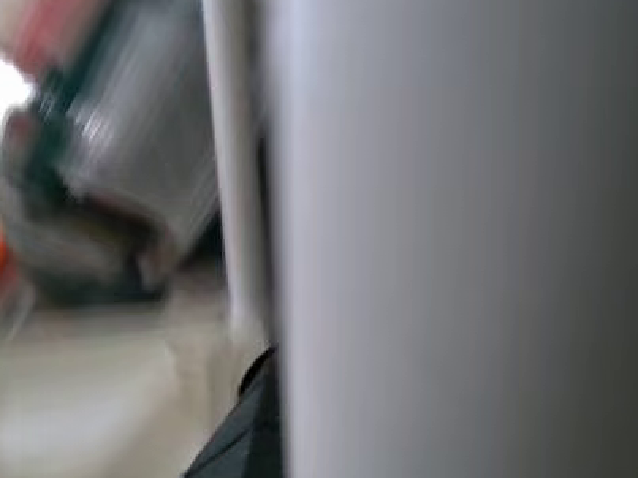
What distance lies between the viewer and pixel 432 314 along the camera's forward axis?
0.224 ft

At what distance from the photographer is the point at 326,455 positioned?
0.08m

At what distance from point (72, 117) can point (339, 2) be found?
2.791 feet

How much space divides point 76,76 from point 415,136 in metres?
0.86

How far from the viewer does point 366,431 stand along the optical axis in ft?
0.24

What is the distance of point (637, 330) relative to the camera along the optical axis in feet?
0.21

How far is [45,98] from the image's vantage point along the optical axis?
84.5cm

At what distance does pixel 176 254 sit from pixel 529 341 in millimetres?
837

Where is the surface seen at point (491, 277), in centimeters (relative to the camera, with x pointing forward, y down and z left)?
(6.6, 0.4, -1.8)

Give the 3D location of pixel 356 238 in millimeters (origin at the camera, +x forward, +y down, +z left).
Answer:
(70, 0, -4)

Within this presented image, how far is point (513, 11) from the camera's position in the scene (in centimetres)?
5.3

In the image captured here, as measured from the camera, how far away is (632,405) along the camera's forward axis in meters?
0.07

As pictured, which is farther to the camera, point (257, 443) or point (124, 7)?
point (124, 7)

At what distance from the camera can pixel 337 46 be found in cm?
6.3

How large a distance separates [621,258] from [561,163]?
0.01 meters

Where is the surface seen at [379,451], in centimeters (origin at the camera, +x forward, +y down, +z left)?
(7.1, 2.4, -0.7)

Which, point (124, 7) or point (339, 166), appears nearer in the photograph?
point (339, 166)

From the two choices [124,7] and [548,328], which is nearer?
[548,328]

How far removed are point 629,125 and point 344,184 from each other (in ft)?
0.09

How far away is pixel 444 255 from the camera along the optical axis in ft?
0.22
